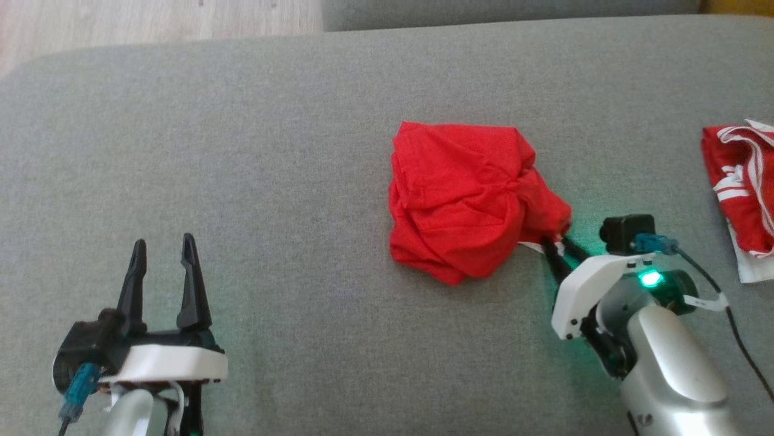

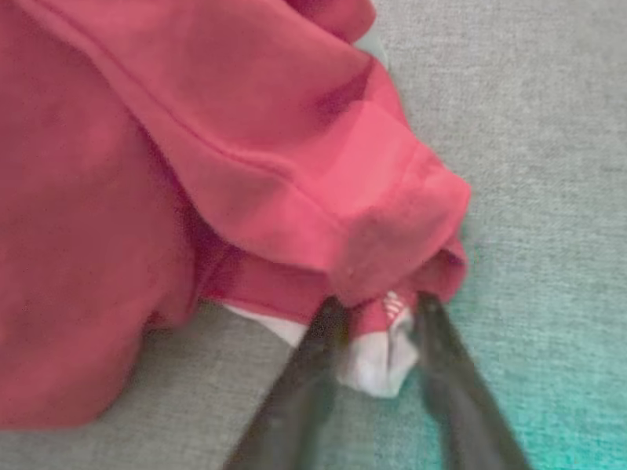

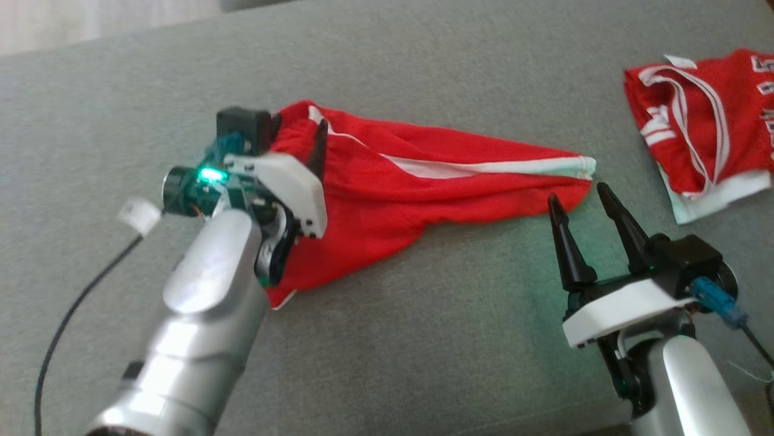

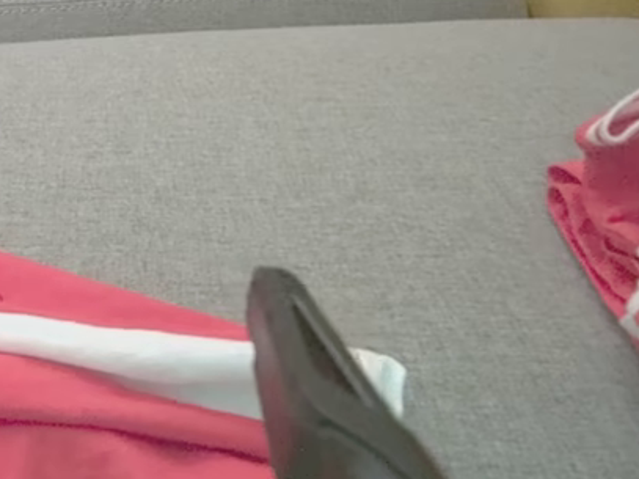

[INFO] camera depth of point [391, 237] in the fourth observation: 27cm
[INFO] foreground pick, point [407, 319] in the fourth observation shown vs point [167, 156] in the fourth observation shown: point [407, 319] in the fourth observation shown
